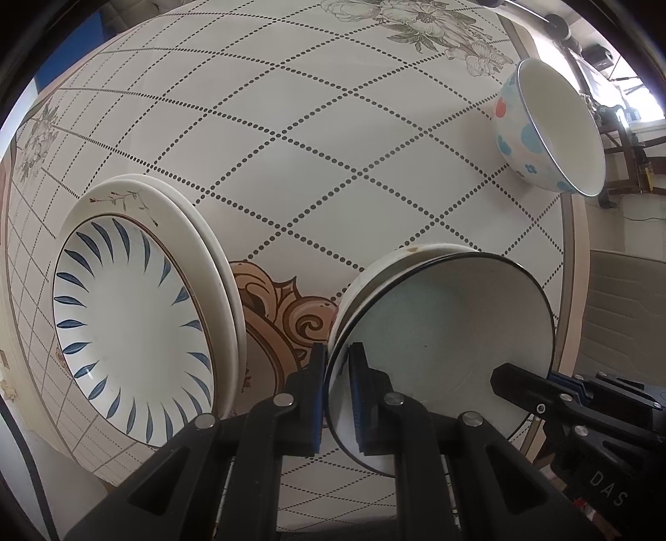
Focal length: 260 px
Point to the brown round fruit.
I can't find the brown round fruit in this picture.
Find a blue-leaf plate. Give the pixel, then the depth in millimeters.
(125, 329), 145 millimetres
